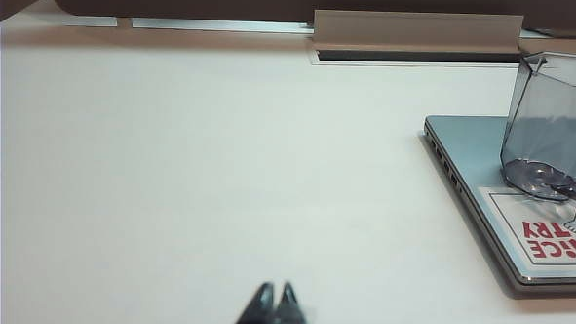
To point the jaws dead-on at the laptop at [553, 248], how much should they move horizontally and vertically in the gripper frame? right by 17 cm and down by 15 cm
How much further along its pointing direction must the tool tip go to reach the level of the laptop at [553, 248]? roughly 17 cm
